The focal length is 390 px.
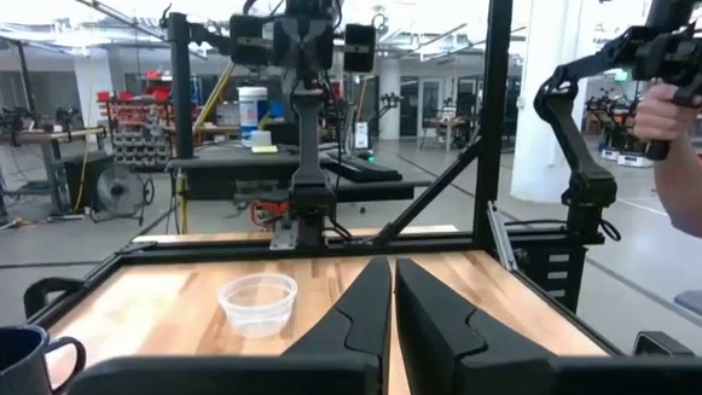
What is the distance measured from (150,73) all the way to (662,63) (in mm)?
5206

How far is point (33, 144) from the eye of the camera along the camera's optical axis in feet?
12.084

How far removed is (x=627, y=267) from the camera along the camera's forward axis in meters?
2.603

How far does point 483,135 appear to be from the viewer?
76.2cm

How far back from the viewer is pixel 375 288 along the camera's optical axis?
0.084m

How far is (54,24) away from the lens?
14.466 ft

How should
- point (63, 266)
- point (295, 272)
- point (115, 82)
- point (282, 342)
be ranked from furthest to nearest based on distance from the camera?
point (115, 82), point (63, 266), point (295, 272), point (282, 342)

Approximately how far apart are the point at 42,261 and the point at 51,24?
10.571ft

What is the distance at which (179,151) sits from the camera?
1108 mm

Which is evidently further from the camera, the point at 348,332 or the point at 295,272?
the point at 295,272

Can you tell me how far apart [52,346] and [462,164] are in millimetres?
680

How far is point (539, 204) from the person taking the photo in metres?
3.657

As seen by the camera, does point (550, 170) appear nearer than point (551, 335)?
No

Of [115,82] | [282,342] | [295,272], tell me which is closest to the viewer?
[282,342]

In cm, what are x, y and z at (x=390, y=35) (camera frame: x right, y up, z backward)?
(46.9, 189.6, -460.9)

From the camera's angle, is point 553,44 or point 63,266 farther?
point 553,44

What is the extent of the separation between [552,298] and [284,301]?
410 mm

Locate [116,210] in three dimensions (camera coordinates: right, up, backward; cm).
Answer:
(-209.4, -12.0, -350.7)

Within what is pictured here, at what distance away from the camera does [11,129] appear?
11.546 feet

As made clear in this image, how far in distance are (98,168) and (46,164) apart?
1.488ft

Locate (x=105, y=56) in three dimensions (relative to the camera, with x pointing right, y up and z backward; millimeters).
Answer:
(-2884, 1662, -4647)

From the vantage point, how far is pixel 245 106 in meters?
1.413

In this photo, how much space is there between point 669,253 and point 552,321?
10.131 ft
